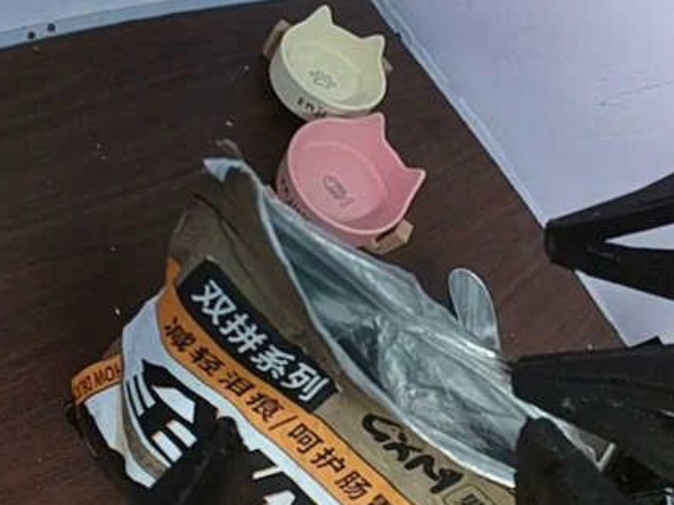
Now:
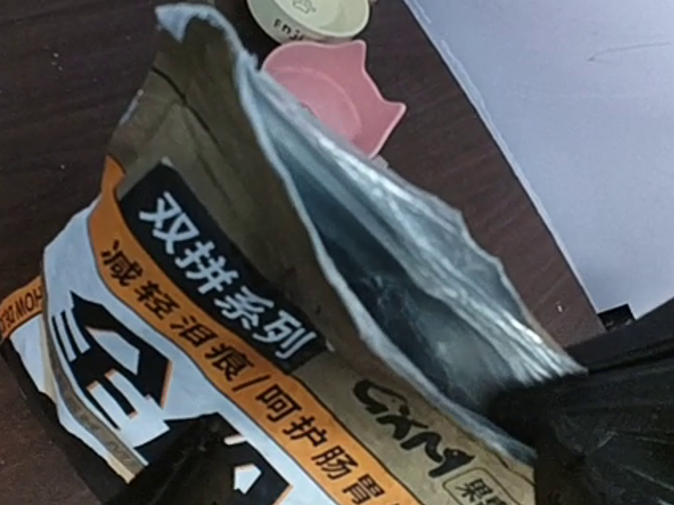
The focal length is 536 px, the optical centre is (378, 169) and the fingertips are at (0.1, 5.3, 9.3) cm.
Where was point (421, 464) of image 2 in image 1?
[422, 482]
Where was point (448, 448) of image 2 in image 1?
[442, 468]
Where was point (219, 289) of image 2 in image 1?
[253, 348]
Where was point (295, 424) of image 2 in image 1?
[319, 455]
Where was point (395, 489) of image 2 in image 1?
out of view
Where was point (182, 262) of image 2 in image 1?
[225, 330]
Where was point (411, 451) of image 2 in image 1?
[413, 471]
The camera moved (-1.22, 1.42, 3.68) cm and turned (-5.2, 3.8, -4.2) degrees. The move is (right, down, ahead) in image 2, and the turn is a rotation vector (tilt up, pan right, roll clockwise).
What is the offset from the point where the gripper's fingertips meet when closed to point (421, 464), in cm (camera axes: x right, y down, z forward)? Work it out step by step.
In image 1: (422, 482)
Lens distortion: large, but it mostly cancels out here
Without the rotation = (422, 482) rotated by (5.2, -3.8, 4.2) degrees = (365, 420)
Parallax in x = 365 − 421 = -56 px
Pixels from centre = 365 − 378 = -13 px
Depth = (focal length × move right − pixels from centre × move ahead) / parallax = (536 × (-1.22) − (-13) × 3.68) / (-56) = (-653.92 − (-47.84)) / (-56) = -606.08 / (-56) = 10.8 cm
Right of the camera ≈ 1.0 cm
Down from the camera ≈ 6.6 cm
Offset = (right, down, depth) − fingertips = (1.0, 6.6, 10.8) − (0.1, 5.3, 9.3) = (0.9, 1.3, 1.5) cm
Is that point where the fingertips would close? no
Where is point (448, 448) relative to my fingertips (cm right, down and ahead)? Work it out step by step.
In image 1: (442, 468)
Lens distortion: large, but it mostly cancels out here
Without the rotation = (442, 468) rotated by (5.2, -3.8, 4.2) degrees = (385, 408)
Parallax in x = 385 − 448 = -63 px
Pixels from centre = 385 − 378 = 7 px
Depth = (focal length × move right − pixels from centre × move ahead) / parallax = (536 × (-1.22) − 7 × 3.68) / (-63) = (-653.92 − 25.76) / (-63) = -679.68 / (-63) = 10.8 cm
Right of the camera ≈ 1.6 cm
Down from the camera ≈ 6.2 cm
Offset = (right, down, depth) − fingertips = (1.6, 6.2, 10.8) − (0.1, 5.3, 9.3) = (1.5, 0.9, 1.5) cm
Is that point where the fingertips would close? maybe
